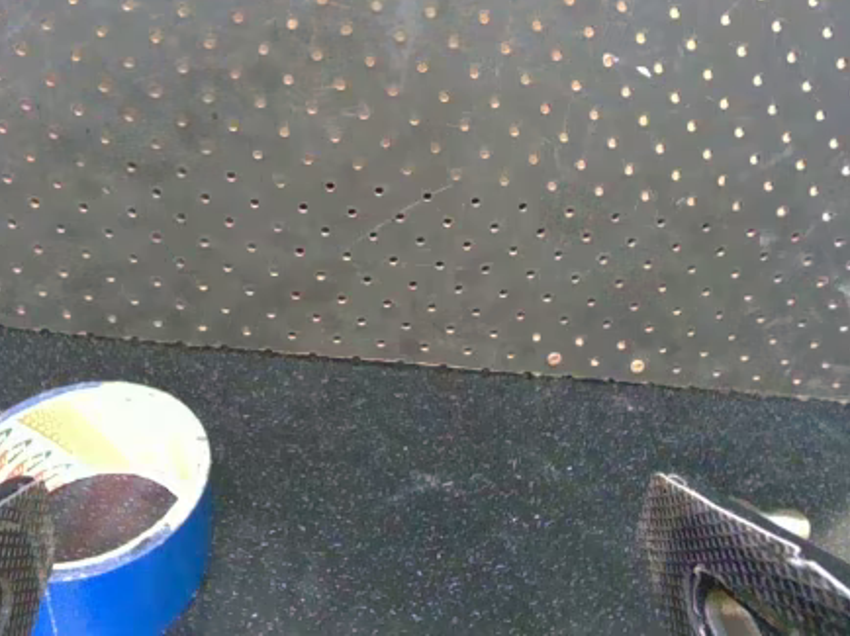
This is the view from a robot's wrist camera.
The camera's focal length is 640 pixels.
Nearer to the end effector: the pegboard at (580, 155) or the tape roll at (106, 439)?
(1) the pegboard (2) the tape roll

(2) the tape roll

